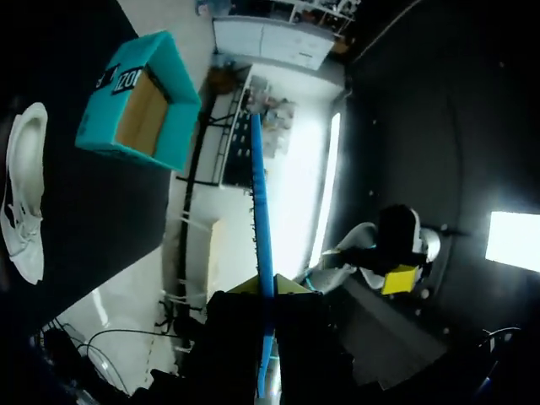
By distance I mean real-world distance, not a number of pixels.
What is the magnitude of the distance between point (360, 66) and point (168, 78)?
3.756 m

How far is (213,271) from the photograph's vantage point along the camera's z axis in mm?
2781

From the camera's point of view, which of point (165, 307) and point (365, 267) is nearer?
point (365, 267)

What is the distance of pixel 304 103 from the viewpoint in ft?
10.556

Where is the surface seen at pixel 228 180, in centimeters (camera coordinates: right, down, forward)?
(-64.5, -41.5, 267.2)

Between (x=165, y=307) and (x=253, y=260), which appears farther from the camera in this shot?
(x=253, y=260)

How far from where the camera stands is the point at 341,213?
301.9 centimetres

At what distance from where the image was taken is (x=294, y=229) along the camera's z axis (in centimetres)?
317.1

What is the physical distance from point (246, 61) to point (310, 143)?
2.006 metres

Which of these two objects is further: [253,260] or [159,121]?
[253,260]

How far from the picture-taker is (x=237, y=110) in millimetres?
2557

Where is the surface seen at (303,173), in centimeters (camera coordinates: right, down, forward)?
(60.7, -61.7, 319.0)

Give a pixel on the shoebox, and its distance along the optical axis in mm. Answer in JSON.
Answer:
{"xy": [139, 97], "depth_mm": 360}

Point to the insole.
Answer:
[261,219]

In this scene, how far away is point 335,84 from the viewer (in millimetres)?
2656

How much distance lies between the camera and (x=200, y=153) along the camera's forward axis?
9.803 feet

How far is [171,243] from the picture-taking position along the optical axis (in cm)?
260.2

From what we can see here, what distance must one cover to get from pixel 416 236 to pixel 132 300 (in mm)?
2355

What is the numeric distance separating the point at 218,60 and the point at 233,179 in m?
2.106
